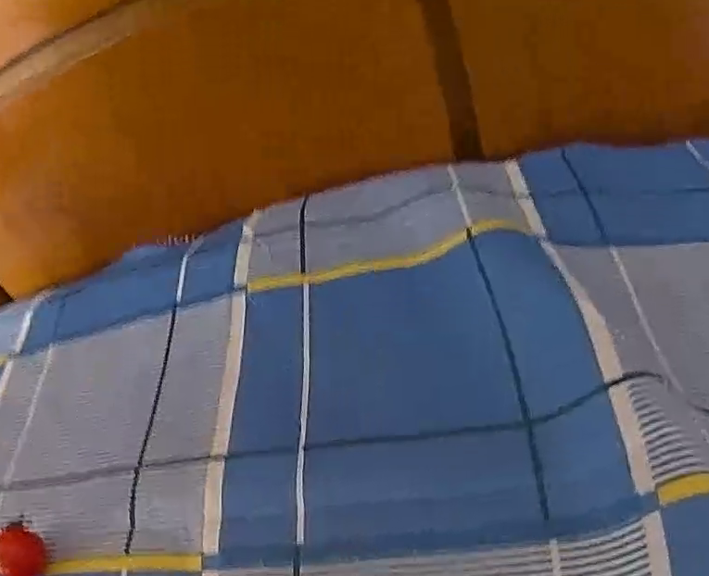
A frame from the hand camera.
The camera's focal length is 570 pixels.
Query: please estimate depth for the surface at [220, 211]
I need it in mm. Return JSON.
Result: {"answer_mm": 393}
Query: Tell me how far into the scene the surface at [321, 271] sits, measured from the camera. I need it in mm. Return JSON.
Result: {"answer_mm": 314}
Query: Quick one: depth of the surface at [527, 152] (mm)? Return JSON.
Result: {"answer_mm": 369}
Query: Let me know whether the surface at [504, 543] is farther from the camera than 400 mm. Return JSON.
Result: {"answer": false}
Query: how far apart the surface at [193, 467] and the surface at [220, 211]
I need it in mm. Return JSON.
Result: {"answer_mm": 208}
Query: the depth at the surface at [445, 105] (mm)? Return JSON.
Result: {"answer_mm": 355}
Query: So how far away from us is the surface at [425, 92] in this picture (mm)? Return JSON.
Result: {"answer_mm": 348}
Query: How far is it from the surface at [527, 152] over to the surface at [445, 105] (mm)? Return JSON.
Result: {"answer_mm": 64}
